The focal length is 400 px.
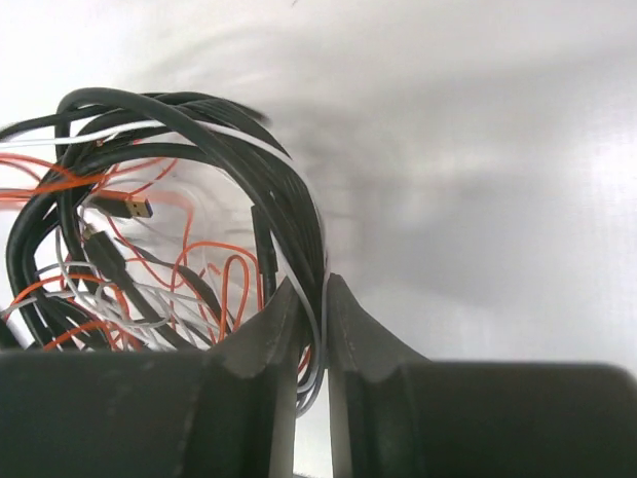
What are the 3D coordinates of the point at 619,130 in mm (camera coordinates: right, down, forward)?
(113, -41, 151)

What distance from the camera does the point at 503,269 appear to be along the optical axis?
176 millimetres

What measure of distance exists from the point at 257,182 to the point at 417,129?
0.091 metres

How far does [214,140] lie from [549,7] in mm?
139

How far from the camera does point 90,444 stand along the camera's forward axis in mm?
30

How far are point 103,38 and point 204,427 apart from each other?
0.301m

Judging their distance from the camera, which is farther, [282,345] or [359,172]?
[359,172]

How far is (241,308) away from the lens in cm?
22.3

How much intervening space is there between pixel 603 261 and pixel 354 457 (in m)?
0.144

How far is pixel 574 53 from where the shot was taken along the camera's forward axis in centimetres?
15.4

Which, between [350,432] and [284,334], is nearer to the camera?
[350,432]

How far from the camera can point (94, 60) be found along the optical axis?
27.0 centimetres

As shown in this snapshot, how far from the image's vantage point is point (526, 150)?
6.52 inches

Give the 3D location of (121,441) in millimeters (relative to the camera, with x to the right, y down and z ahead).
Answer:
(-15, 16, 31)

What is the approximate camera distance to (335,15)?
0.194m

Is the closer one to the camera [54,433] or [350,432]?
[54,433]

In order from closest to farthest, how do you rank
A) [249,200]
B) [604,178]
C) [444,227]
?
[604,178] < [444,227] < [249,200]

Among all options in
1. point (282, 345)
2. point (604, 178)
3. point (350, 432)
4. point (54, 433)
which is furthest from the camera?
point (604, 178)

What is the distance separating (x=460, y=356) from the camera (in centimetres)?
19.2

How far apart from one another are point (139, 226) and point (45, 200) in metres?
0.071

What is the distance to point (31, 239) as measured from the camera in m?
0.179

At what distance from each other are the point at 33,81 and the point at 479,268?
339 mm

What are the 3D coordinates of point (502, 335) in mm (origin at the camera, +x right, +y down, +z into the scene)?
(83, 43, 181)
